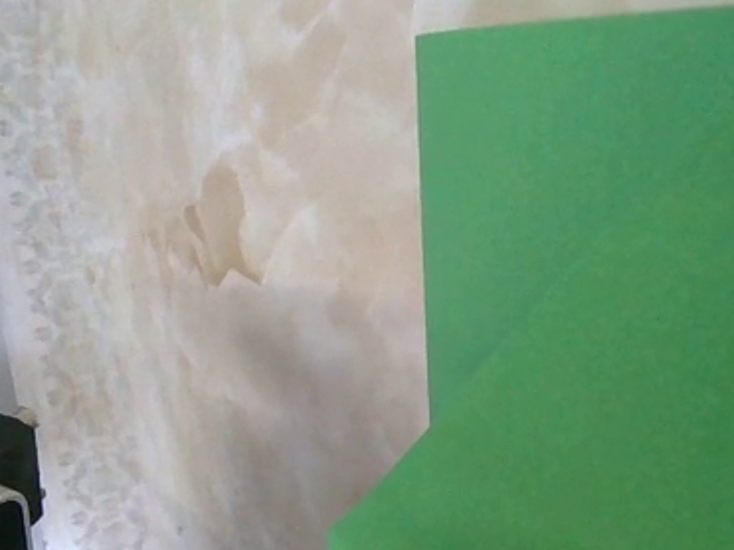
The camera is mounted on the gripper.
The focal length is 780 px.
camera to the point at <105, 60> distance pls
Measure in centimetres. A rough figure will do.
25 cm
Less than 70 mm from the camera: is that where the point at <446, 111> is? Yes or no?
No
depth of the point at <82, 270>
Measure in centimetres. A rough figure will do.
33 cm
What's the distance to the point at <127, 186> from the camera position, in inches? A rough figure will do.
10 in
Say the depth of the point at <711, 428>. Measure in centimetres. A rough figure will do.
6 cm
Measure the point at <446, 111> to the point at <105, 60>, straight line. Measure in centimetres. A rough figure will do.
17 cm
